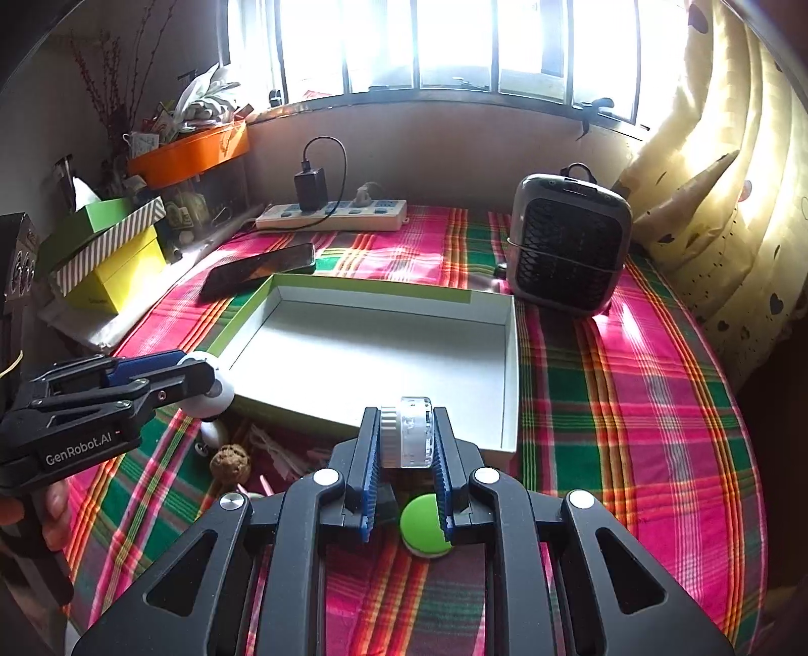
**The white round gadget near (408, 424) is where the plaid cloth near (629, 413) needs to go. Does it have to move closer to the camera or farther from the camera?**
Closer.

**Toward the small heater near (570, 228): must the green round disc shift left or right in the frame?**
Right.

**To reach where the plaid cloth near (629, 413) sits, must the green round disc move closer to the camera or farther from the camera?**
Farther.

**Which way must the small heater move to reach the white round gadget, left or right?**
Left.

